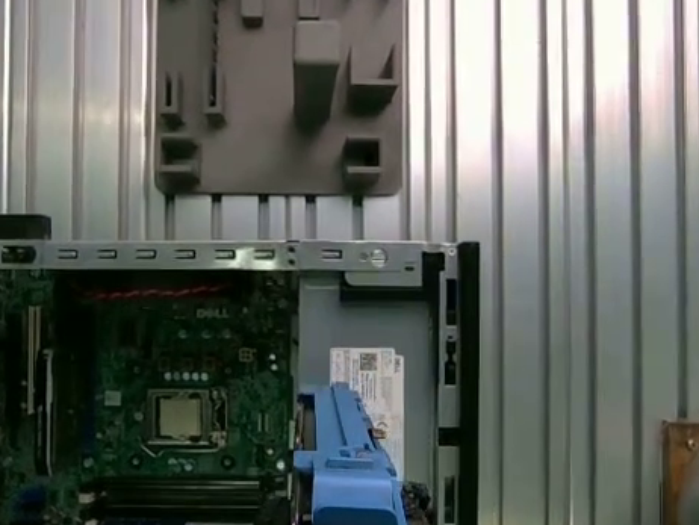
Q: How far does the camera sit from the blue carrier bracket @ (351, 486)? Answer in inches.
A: 5.2 inches.
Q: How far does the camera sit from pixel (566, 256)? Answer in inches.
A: 20.7 inches.
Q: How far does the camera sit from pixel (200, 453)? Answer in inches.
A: 18.6 inches.
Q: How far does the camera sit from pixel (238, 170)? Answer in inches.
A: 19.6 inches.
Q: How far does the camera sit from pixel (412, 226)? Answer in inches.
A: 20.2 inches.
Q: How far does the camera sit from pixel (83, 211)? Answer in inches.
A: 19.2 inches.
